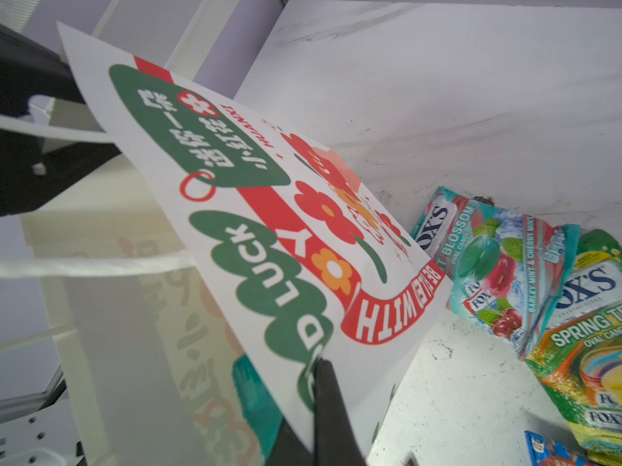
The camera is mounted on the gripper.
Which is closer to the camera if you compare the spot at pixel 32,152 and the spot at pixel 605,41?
The spot at pixel 32,152.
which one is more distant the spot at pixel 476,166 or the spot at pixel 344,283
The spot at pixel 476,166.
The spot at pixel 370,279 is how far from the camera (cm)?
~12.7 centimeters.
